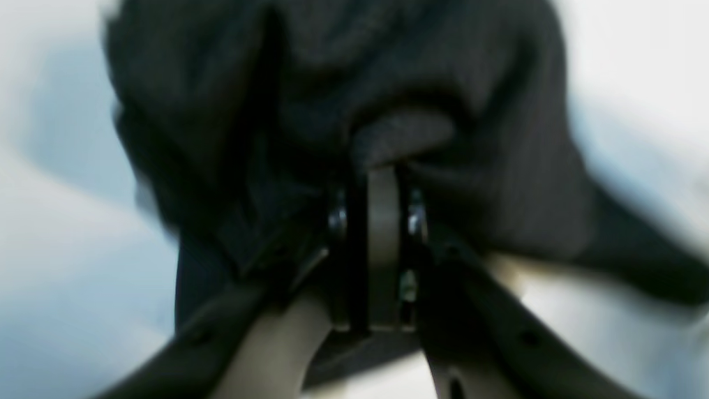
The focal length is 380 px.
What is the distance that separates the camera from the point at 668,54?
0.28 metres

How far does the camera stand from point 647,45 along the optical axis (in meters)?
0.28

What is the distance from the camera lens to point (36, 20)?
228mm

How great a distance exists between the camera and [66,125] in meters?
0.22

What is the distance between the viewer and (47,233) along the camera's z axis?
0.20 metres

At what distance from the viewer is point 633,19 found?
27.8 cm

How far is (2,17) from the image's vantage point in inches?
8.85

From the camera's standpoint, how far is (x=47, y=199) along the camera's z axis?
208 millimetres

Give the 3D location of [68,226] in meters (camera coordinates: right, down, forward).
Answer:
(-0.152, 0.015, 0.207)

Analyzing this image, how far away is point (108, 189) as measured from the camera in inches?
8.38
